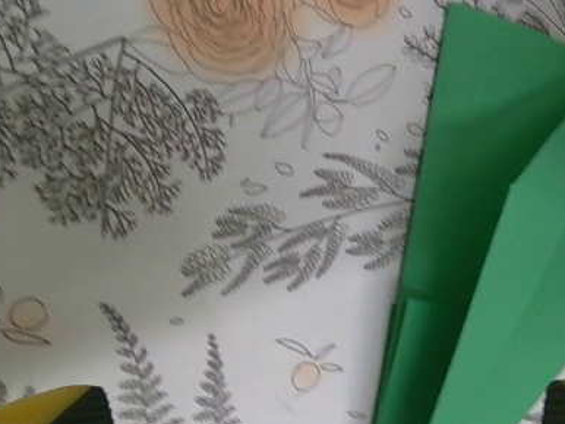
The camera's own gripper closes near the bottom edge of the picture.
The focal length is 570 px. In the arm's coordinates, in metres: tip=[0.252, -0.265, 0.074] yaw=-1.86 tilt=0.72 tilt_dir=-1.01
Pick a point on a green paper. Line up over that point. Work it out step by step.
Green paper: at (501, 290)
Where the gripper would land: (207, 347)
Error right in the picture ≈ 0.080 m
Error up in the picture ≈ 0.011 m
Picture right, in the arm's axes = (cos(yaw), sin(yaw)) = (cos(-1.86), sin(-1.86)) = (-0.285, -0.958)
Picture up, in the arm's axes = (-sin(yaw), cos(yaw)) = (0.958, -0.285)
Move = error right · picture right + error up · picture up = 0.080 · (-0.285, -0.958) + 0.011 · (0.958, -0.285) = (-0.012, -0.080) m
Target = tip + move = (0.252, -0.265) + (-0.012, -0.080) = (0.240, -0.345) m
Distance to move = √((-0.012)² + (-0.080)²) = 0.081 m
Lined up to begin with (within 0.02 m)? 0.081 ≥ 0.02, so no
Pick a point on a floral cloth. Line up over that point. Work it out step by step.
Floral cloth: at (139, 67)
Where the gripper would land: (207, 347)
Error right in the picture ≈ -0.018 m
Error up in the picture ≈ 0.070 m
Picture right, in the arm's axes = (cos(yaw), sin(yaw)) = (cos(-1.86), sin(-1.86)) = (-0.285, -0.958)
Picture up, in the arm's axes = (-sin(yaw), cos(yaw)) = (0.958, -0.285)
Move = error right · picture right + error up · picture up = -0.018 · (-0.285, -0.958) + 0.070 · (0.958, -0.285) = (0.072, -0.003) m
Target = tip + move = (0.252, -0.265) + (0.072, -0.003) = (0.324, -0.268) m
Distance to move = √(0.072² + (-0.003)²) = 0.072 m
Lined up to begin with (within 0.02 m)? 0.072 ≥ 0.02, so no
